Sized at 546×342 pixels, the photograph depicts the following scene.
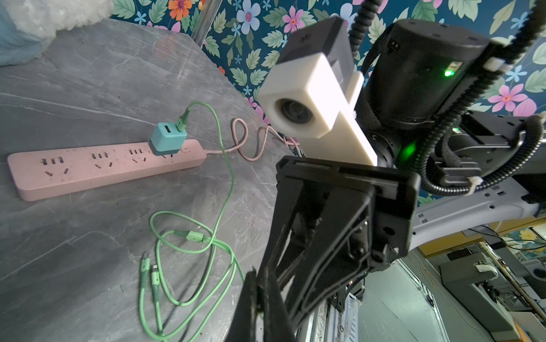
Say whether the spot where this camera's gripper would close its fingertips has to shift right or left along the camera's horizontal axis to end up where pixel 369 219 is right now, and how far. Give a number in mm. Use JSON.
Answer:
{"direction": "right", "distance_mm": 66}

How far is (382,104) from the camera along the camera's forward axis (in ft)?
0.486

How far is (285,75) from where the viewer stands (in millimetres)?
91

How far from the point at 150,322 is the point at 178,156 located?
21.5 centimetres

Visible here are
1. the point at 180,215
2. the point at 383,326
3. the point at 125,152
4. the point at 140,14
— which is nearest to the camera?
the point at 125,152

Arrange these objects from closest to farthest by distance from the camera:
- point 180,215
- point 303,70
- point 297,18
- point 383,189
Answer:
point 303,70 → point 383,189 → point 180,215 → point 297,18

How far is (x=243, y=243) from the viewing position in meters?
0.348

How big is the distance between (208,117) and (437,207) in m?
0.504

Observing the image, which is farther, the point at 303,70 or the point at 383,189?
the point at 383,189

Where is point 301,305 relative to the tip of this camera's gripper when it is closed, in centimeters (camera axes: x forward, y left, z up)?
(1.6, -2.2, -2.3)

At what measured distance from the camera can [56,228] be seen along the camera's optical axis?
20.6 centimetres

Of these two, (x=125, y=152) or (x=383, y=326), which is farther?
(x=383, y=326)

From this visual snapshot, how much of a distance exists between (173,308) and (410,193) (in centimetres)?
27.2

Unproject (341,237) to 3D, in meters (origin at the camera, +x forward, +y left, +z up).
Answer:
(0.113, -0.046, -0.037)

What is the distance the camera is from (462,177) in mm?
173

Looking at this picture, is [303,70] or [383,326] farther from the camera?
[383,326]

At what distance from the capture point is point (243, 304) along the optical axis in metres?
0.070

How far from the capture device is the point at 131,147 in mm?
280

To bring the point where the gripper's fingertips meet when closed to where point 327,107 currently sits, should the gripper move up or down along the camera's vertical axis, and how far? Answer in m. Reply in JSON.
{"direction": "up", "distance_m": 0.079}

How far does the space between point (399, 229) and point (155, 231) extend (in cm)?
28.1

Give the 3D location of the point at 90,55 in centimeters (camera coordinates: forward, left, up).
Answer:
(35.9, 32.6, 20.7)

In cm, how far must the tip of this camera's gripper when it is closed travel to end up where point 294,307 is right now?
2.9

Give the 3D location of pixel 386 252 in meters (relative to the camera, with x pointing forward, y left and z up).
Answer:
(0.133, -0.086, -0.052)

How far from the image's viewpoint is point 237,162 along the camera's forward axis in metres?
0.463

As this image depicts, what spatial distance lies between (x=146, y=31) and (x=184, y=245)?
55.6cm

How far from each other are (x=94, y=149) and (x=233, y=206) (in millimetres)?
226

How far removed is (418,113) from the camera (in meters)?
0.145
